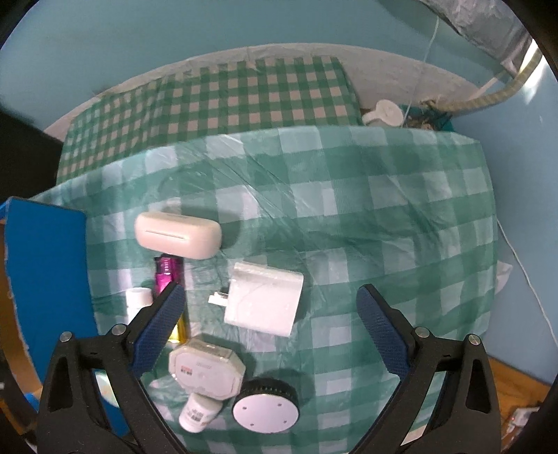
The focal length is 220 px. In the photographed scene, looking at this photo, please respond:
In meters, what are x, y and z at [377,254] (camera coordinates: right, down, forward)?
(0.092, 0.024, 0.167)

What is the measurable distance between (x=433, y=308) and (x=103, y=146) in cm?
95.3

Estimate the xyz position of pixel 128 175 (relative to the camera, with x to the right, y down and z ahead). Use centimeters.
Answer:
(-14.6, -5.2, 18.3)

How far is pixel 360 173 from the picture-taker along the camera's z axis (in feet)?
0.566

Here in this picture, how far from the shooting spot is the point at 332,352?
0.532 feet

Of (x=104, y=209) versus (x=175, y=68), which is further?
(x=175, y=68)

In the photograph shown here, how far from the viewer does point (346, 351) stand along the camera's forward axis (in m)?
0.161

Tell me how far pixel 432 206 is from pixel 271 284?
170mm

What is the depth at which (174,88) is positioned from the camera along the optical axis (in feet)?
1.762

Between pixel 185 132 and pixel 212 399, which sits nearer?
pixel 212 399

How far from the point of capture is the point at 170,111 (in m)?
0.535

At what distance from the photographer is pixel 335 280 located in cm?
16.7

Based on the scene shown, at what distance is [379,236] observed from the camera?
168 millimetres

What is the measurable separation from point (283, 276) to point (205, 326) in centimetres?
8.9

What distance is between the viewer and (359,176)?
172 mm

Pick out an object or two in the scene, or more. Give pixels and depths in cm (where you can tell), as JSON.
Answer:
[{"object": "white plug adapter", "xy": [265, 300], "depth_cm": 14.3}, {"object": "black-rimmed round disc", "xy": [267, 407], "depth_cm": 13.4}, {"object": "white earbud-style case", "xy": [178, 236], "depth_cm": 14.1}, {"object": "small white bottle", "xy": [197, 414]}, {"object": "octagonal white case", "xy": [206, 367], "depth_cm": 14.7}, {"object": "cloth", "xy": [384, 210], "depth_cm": 16.9}]

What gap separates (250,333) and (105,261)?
0.168 meters
